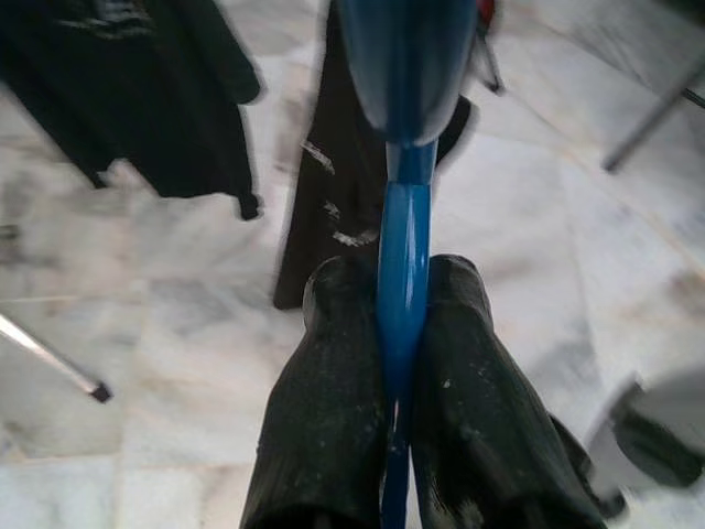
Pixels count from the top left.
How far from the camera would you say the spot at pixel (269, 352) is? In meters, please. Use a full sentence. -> The spot at pixel (269, 352) appears at a camera distance of 0.817 meters.
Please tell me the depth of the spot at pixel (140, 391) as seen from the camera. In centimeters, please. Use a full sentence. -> Along the camera's viewing axis, the spot at pixel (140, 391) is 79.3 centimeters out.
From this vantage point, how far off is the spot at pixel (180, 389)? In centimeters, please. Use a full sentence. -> From where the picture was taken, the spot at pixel (180, 389) is about 79.3 centimeters away.
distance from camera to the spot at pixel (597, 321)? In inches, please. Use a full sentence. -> The spot at pixel (597, 321) lies at roughly 32.3 inches from the camera.
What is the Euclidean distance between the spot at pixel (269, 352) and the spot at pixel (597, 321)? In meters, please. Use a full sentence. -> distance from the spot at pixel (269, 352) to the spot at pixel (597, 321) is roughly 0.610 meters
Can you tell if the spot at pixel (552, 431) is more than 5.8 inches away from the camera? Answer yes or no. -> no
